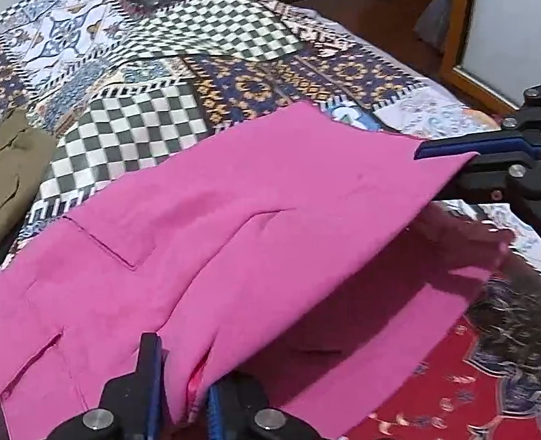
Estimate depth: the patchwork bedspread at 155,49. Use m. 0.405
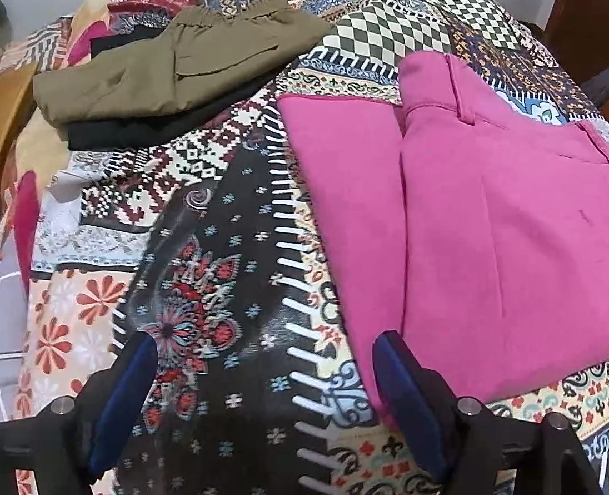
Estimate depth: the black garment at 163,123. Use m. 0.315
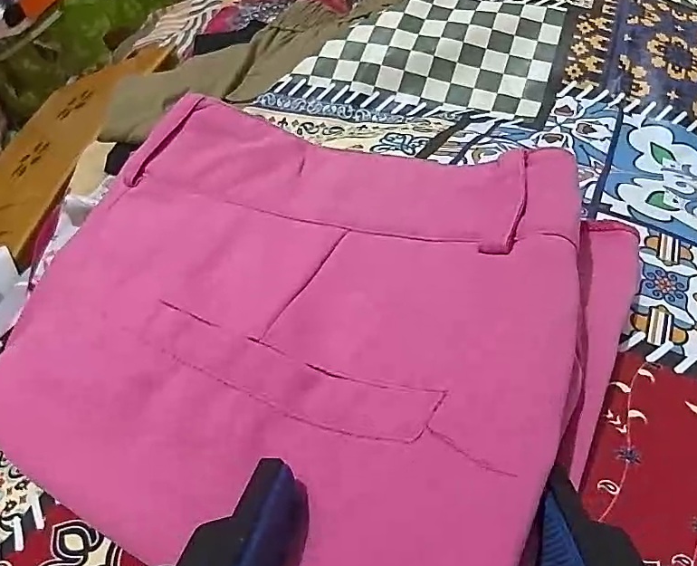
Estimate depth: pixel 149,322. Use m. 0.166
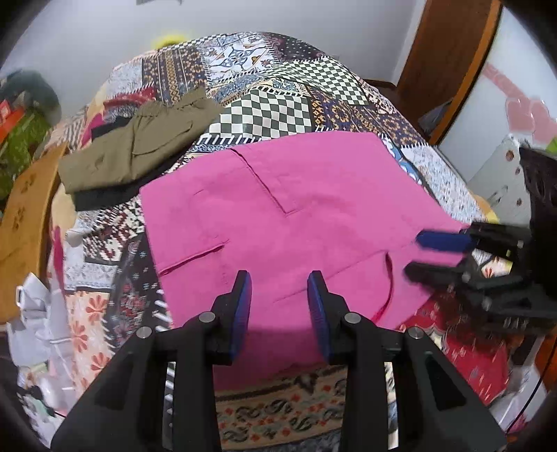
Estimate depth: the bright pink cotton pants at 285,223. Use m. 0.146
